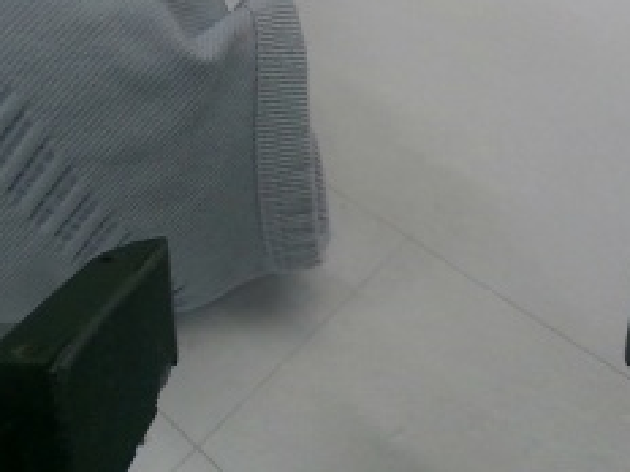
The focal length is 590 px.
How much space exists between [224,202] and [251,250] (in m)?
0.015

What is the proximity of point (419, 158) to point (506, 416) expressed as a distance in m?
0.100

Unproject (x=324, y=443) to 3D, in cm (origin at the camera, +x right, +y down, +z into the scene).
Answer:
(0.3, 5.5, 15.6)

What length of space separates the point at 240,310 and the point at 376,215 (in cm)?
5.7

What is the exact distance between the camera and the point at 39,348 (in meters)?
0.066

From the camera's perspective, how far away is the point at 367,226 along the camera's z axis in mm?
201

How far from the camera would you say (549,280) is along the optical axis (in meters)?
0.185

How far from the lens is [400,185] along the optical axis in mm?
212

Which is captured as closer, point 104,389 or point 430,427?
point 104,389

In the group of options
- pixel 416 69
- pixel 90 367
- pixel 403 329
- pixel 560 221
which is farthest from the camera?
pixel 416 69

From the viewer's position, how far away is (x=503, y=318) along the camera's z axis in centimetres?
17.7

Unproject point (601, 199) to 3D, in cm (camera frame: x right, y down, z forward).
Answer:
(10.2, -1.3, 20.5)

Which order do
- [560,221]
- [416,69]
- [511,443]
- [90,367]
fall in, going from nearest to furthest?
[90,367] → [511,443] → [560,221] → [416,69]

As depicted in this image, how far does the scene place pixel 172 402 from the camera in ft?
0.541

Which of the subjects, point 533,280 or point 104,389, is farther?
point 533,280

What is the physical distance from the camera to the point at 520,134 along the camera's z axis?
0.226 m

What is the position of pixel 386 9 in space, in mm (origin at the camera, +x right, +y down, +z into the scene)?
(35, -109, 281)

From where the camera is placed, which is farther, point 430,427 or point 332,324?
point 332,324

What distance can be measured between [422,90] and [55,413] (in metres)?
0.209

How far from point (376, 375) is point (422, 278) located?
37 mm

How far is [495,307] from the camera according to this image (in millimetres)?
180

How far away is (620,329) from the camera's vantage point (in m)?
0.173

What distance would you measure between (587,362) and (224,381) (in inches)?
4.14
